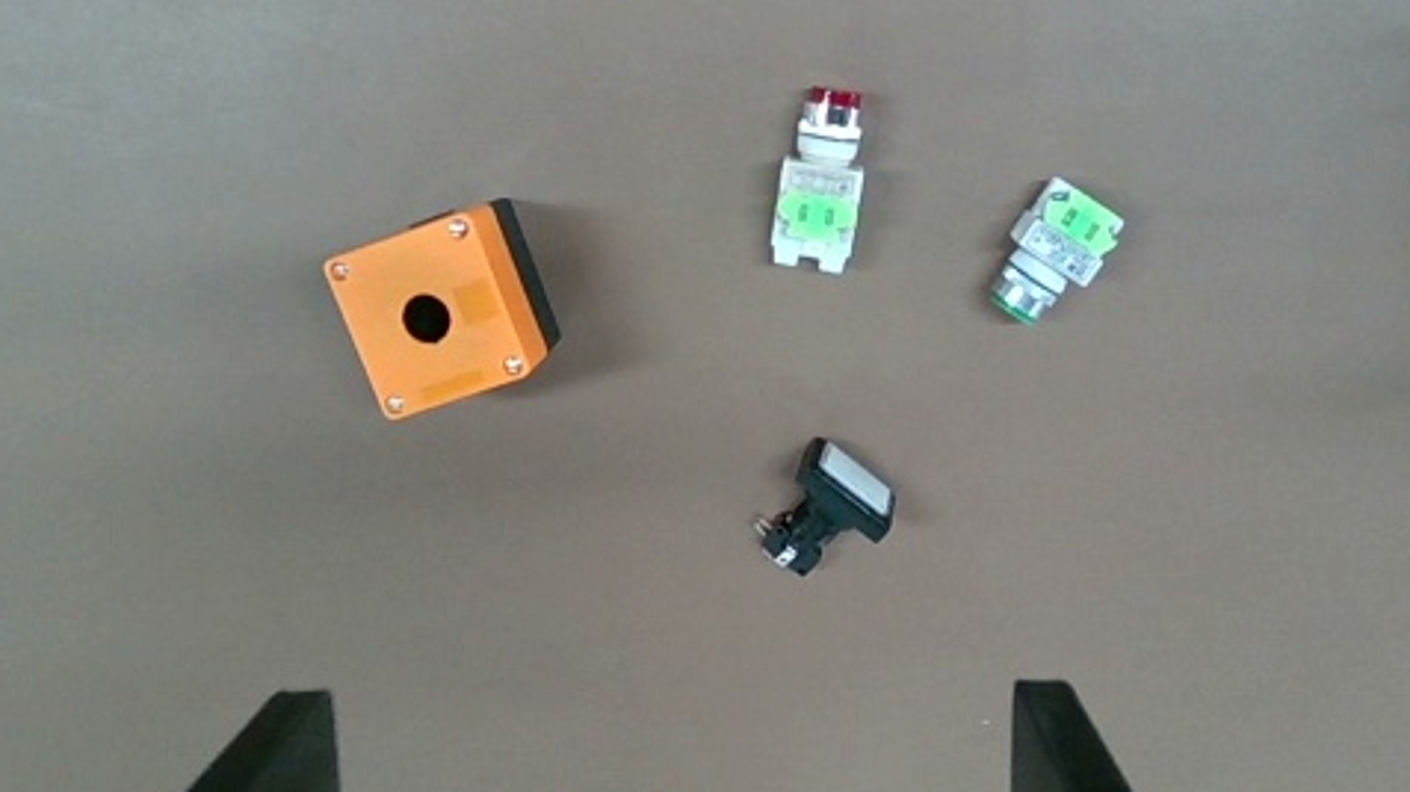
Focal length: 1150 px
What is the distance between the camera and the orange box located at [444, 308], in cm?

I'd estimate 50.8 centimeters.

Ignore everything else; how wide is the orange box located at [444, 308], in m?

roughly 0.085 meters

